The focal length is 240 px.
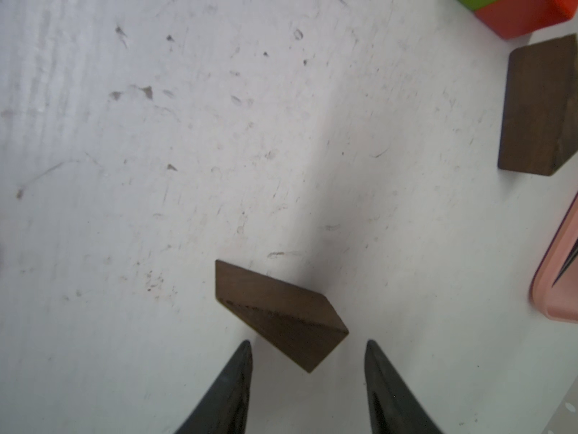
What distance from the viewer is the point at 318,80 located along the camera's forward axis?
4.12 inches

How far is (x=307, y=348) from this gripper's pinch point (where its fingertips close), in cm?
1.3

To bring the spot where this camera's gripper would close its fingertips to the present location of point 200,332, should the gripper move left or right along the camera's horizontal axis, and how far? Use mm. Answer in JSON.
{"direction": "left", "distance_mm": 52}

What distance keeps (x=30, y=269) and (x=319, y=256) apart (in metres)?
0.116

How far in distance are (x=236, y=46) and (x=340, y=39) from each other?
44mm

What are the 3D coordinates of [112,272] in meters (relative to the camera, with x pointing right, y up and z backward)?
(-0.071, -0.021, -0.106)

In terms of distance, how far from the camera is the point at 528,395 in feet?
0.884

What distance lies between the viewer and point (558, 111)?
0.370ft

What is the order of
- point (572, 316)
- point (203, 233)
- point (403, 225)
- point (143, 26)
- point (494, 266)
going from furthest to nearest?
1. point (572, 316)
2. point (494, 266)
3. point (403, 225)
4. point (203, 233)
5. point (143, 26)

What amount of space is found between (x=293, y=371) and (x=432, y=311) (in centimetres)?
10.8

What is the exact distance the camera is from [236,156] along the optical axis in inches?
4.14

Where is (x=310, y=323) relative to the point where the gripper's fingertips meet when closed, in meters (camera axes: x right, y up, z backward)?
(0.001, 0.007, -0.010)

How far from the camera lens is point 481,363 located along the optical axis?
0.215 m

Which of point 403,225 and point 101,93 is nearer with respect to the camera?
point 101,93

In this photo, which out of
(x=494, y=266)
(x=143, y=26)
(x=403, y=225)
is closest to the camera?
(x=143, y=26)

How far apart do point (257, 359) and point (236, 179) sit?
3.77 inches

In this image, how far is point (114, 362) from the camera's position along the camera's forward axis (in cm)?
11.8

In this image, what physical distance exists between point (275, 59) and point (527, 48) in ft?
0.447

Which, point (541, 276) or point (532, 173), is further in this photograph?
point (541, 276)

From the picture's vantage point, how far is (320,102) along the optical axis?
4.24 inches

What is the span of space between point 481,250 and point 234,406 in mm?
187

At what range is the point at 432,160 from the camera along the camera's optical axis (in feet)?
0.437

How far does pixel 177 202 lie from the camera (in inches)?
4.12

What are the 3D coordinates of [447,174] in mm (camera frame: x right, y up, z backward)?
(97, 24, -139)

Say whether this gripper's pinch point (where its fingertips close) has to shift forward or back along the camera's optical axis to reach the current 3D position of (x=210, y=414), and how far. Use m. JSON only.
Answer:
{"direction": "back", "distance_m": 0.031}

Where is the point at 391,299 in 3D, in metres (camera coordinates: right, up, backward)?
(0.068, -0.051, -0.157)
